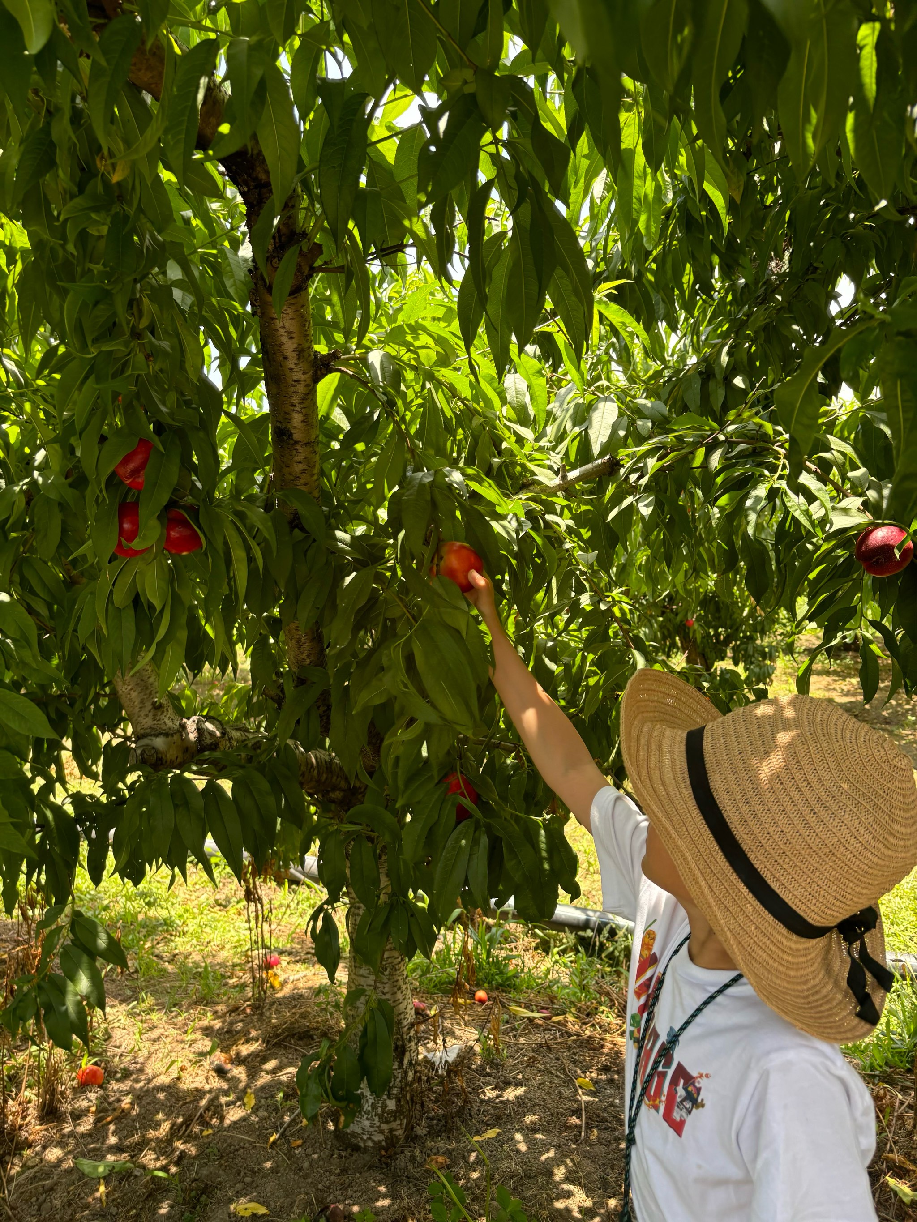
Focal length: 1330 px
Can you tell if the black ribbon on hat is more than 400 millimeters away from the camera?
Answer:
Yep.
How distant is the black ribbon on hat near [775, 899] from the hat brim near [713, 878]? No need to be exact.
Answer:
I get 40 millimeters.
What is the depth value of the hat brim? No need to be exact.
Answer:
Around 828 millimeters.
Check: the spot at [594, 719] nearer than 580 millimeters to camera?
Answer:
Nope.
